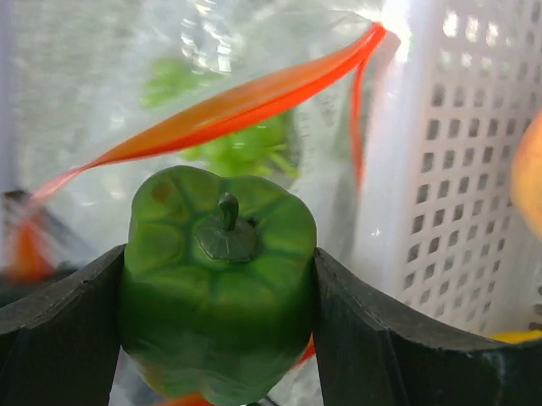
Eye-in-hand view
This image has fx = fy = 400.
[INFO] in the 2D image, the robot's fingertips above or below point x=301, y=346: above
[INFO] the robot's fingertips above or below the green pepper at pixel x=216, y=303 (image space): above
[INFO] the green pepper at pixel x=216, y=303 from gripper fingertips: 3.5 centimetres
